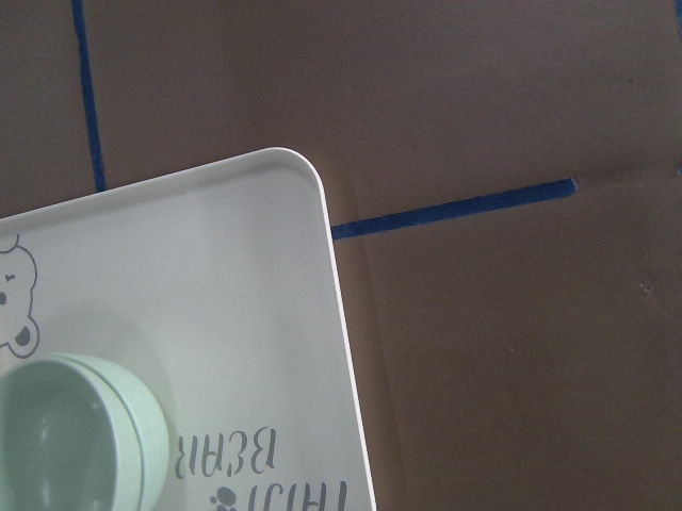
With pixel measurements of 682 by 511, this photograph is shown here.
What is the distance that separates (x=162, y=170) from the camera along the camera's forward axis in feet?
1.190

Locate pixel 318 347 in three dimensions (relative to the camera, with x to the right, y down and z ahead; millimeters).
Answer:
(-16, 61, 323)

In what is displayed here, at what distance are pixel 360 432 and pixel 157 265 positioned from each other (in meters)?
0.187

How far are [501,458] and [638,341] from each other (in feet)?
0.336

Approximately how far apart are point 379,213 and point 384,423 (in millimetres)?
133

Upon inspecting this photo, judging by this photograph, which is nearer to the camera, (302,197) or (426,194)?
(426,194)

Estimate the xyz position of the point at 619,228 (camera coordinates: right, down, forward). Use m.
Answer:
(0.156, -0.014, 0.276)

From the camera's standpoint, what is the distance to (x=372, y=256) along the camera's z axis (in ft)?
1.037

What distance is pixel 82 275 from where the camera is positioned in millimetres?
379

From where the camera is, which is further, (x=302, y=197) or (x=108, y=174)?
(x=108, y=174)

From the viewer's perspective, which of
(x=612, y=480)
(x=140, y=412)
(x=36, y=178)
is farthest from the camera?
(x=36, y=178)

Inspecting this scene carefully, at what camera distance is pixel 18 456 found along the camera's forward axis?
336mm

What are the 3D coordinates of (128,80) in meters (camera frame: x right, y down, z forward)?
(-0.162, -0.132, 0.374)

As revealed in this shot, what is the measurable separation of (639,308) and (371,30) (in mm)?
234

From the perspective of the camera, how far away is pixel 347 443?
12.39 inches

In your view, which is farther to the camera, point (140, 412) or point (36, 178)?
point (36, 178)

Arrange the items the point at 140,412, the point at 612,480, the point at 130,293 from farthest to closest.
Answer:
the point at 130,293 > the point at 140,412 > the point at 612,480

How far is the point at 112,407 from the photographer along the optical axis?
0.289 m

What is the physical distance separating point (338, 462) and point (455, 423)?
0.262 ft

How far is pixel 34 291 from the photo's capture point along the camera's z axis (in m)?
0.391

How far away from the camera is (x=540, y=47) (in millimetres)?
291

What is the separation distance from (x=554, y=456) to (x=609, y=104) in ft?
0.667

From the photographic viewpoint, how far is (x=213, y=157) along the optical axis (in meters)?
0.351
